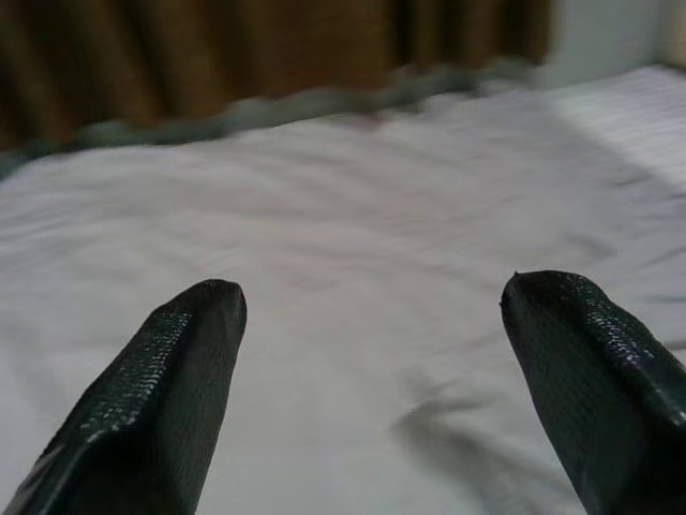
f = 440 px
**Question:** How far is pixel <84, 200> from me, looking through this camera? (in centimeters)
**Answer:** 84.7 centimeters

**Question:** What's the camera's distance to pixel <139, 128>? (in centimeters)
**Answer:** 94.2 centimeters

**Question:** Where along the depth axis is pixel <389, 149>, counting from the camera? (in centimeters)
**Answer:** 89.4 centimeters

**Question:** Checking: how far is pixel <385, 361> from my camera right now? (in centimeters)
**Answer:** 46.2 centimeters

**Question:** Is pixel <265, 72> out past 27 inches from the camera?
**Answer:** yes

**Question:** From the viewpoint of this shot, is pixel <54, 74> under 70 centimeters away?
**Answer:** no

